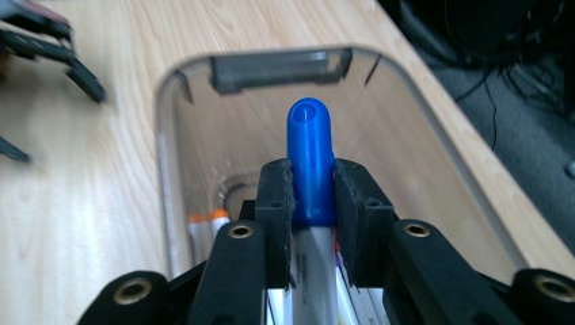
lens-to-white barrel at x=315, y=274 distance: 8.3 cm.
the surface at x=228, y=167 distance to camera: 28.6 cm.
distance camera to the surface at x=545, y=95: 143.9 cm.
